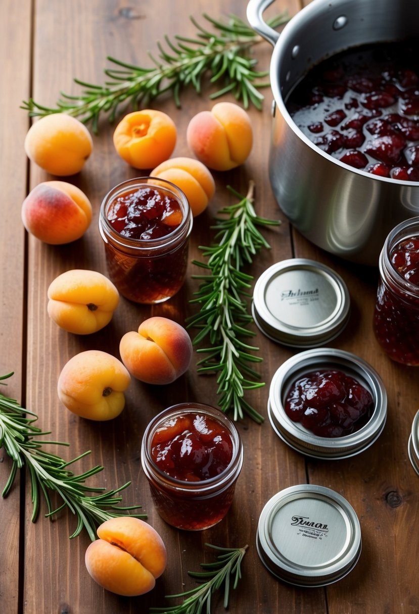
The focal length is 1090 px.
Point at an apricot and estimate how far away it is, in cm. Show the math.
Location: (127, 556)
Endpoints: (100, 525), (153, 587)
Apparent size = sqrt((153 - 100)**2 + (587 - 525)**2) = 82 px
Real size ~ 5.1 cm
Depth = focal length * real size / apparent size = 1090 * 5.1 / 82 = 67.8 cm
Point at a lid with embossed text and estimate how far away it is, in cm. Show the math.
Location: (309, 535)
Endpoints: (260, 516), (358, 556)
Apparent size = sqrt((358 - 260)**2 + (556 - 516)**2) = 106 px
Real size ~ 7.0 cm
Depth = focal length * real size / apparent size = 1090 * 7.0 / 106 = 72.0 cm
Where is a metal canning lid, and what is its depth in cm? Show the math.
Location: (308, 437)
Endpoints: (273, 379), (382, 429)
Apparent size = sqrt((382 - 273)**2 + (429 - 379)**2) = 120 px
Real size ~ 8.4 cm
Depth = focal length * real size / apparent size = 1090 * 8.4 / 120 = 76.3 cm
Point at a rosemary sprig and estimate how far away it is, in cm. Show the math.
Location: (174, 72)
Endpoints: (30, 115), (286, 19)
Apparent size = sqrt((286 - 30)**2 + (115 - 19)**2) = 273 px
Real size ~ 23.2 cm
Depth = focal length * real size / apparent size = 1090 * 23.2 / 273 = 92.6 cm
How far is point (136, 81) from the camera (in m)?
0.908
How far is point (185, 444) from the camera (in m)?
0.696
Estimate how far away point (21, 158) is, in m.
0.884
